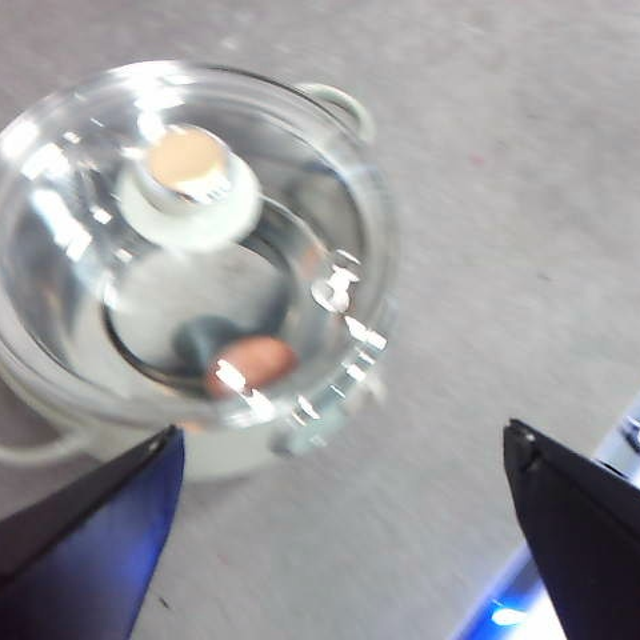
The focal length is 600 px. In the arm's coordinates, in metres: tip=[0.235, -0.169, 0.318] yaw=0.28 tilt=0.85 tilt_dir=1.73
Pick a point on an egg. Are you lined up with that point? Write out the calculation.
Egg: pixel (252, 360)
Where the gripper would land if lowered straight down: (287, 575)
Offset right in the picture ≈ -0.030 m
Offset up in the picture ≈ 0.120 m
Picture right, in the arm's axes = (cos(yaw), sin(yaw)) = (cos(0.28), sin(0.28)) = (0.961, 0.276)
Picture up, in the arm's axes = (-sin(yaw), cos(yaw)) = (-0.276, 0.961)
Move = offset right · picture right + offset up · picture up = -0.030 · (0.961, 0.276) + 0.120 · (-0.276, 0.961) = (-0.062, 0.107) m
Goal = tip + move = (0.235, -0.169) + (-0.062, 0.107) = (0.173, -0.062) m
Length of the move = √((-0.062)² + 0.107²) = 0.124 m
Lined up (within 0.02 m)? 0.124 ≥ 0.02, so no
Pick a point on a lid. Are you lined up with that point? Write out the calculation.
Lid: pixel (176, 236)
Where the gripper would land if lowered straight down: (287, 575)
Offset right in the picture ≈ -0.069 m
Offset up in the picture ≈ 0.145 m
Picture right, in the arm's axes = (cos(yaw), sin(yaw)) = (cos(0.28), sin(0.28)) = (0.961, 0.276)
Picture up, in the arm's axes = (-sin(yaw), cos(yaw)) = (-0.276, 0.961)
Move = offset right · picture right + offset up · picture up = -0.069 · (0.961, 0.276) + 0.145 · (-0.276, 0.961) = (-0.106, 0.120) m
Goal = tip + move = (0.235, -0.169) + (-0.106, 0.120) = (0.129, -0.049) m
Length of the move = √((-0.106)² + 0.120²) = 0.160 m
Lined up (within 0.02 m)? 0.160 ≥ 0.02, so no
